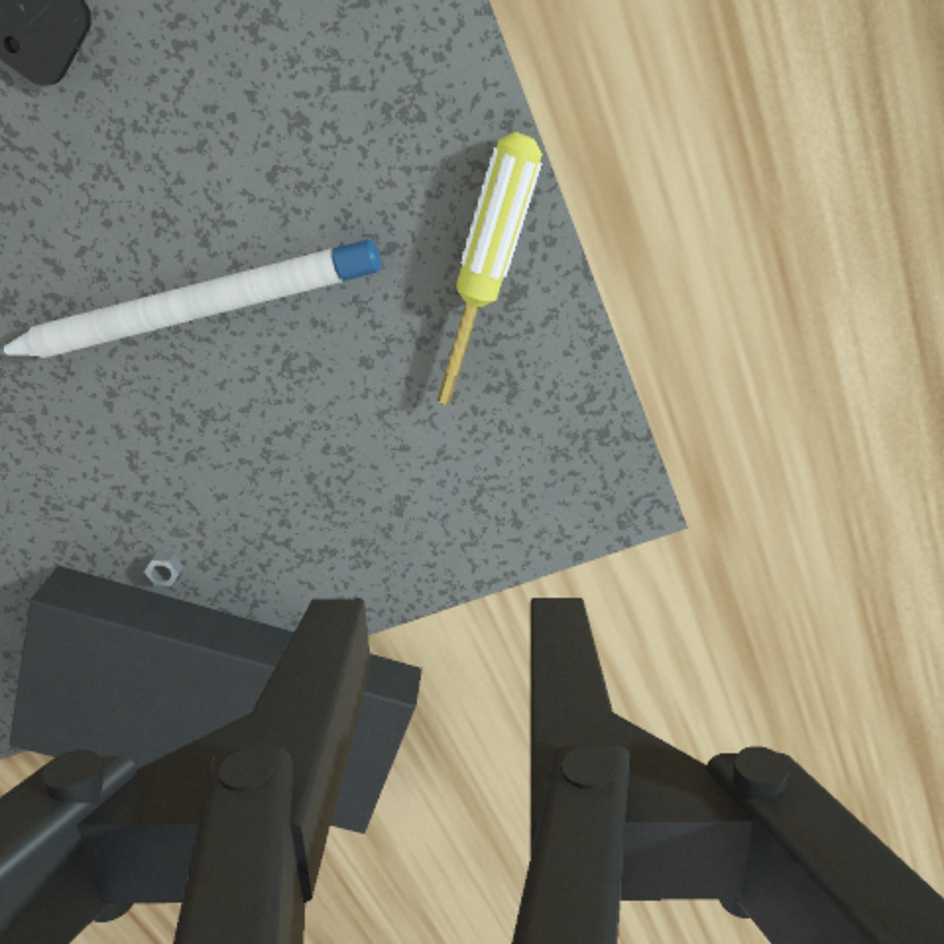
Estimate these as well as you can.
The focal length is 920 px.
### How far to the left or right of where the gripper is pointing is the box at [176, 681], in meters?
0.107 left

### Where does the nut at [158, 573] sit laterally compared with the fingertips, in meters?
0.114 left

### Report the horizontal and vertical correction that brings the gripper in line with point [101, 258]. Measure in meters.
0.111 left, 0.004 up

